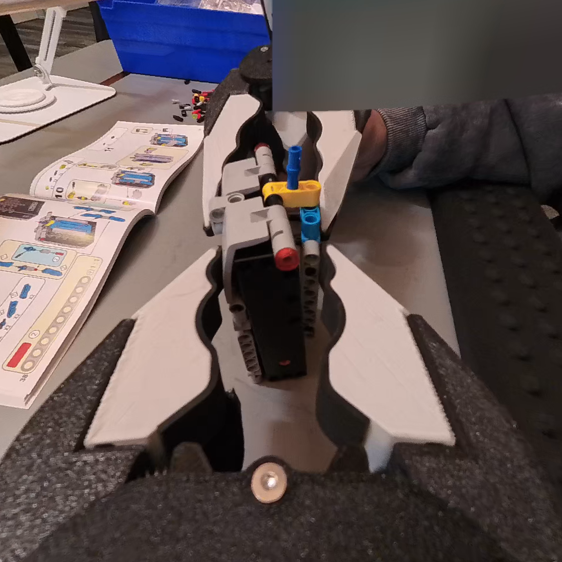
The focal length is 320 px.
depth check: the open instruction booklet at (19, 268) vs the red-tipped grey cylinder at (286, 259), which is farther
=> The open instruction booklet.
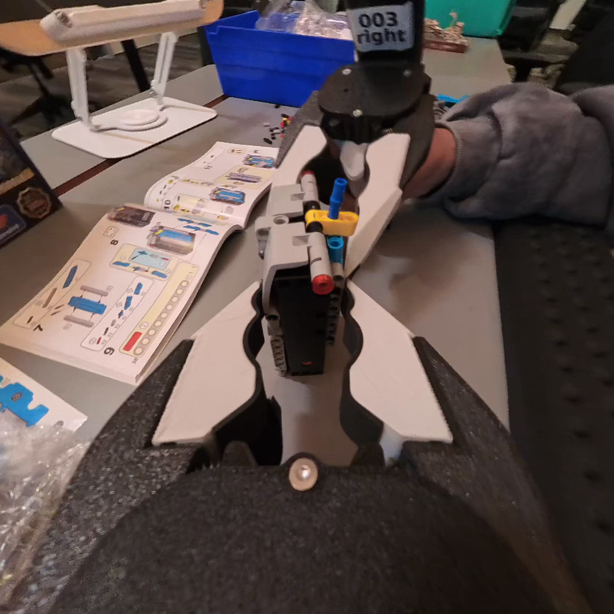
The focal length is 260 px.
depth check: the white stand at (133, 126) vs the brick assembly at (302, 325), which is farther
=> The white stand.
